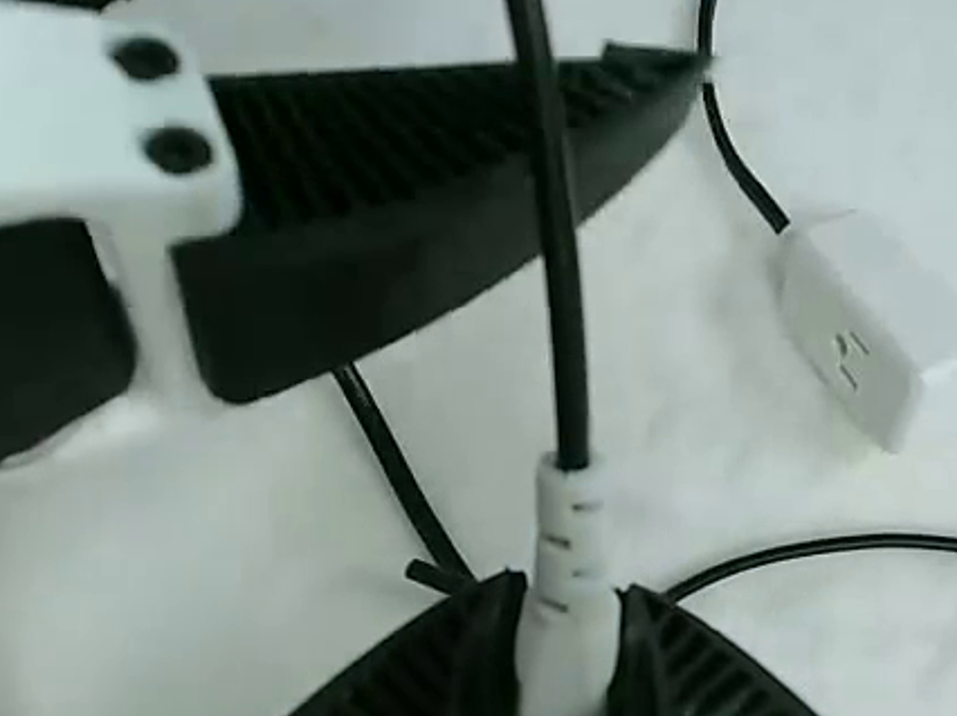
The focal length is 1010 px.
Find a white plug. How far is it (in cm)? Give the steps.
Position in the image: (881, 328)
Opposite edges: (807, 225), (949, 419)
Size in pixels = sqrt((949 - 807)^2 + (419 - 225)^2) = 240 px
Real size: about 5.1 cm
Depth = focal length * real size / size in pixels = 1010 * 5.1 / 240 = 21.5 cm
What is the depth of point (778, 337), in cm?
23.7
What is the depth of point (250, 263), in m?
0.085
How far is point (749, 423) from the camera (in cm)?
22.9
